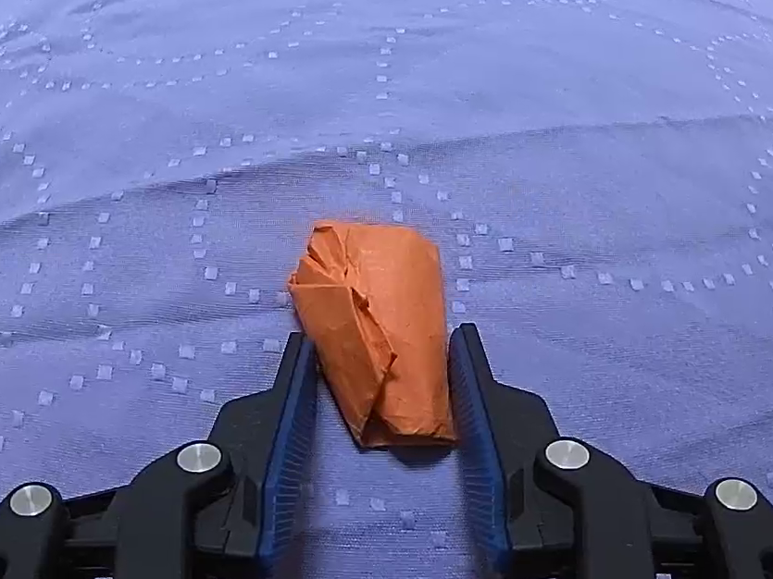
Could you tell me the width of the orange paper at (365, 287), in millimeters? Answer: Approximately 29 millimeters.
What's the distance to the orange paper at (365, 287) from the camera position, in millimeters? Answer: Estimated at 122 millimeters.
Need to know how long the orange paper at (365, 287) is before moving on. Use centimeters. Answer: I'd say 5.0 centimeters.
